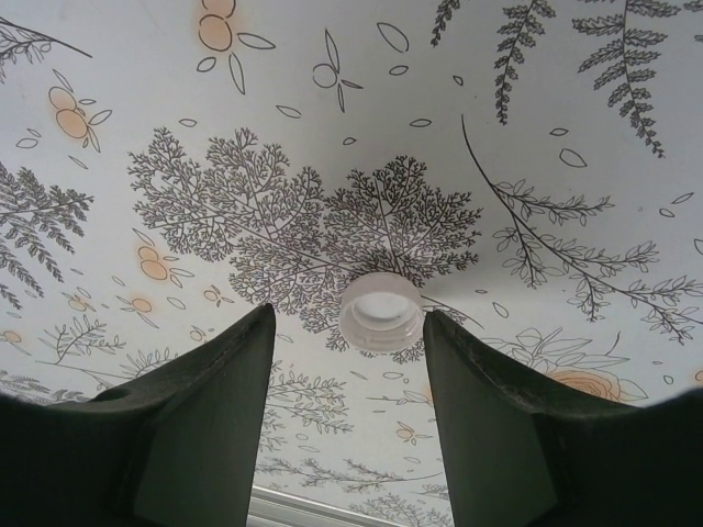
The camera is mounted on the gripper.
The white bottle cap at (380, 311), left or right of the fingertips, and how much?
Answer:
Right 11 mm
How far should the end effector advance along its axis to be level with the white bottle cap at (380, 311)?
Answer:
6 mm
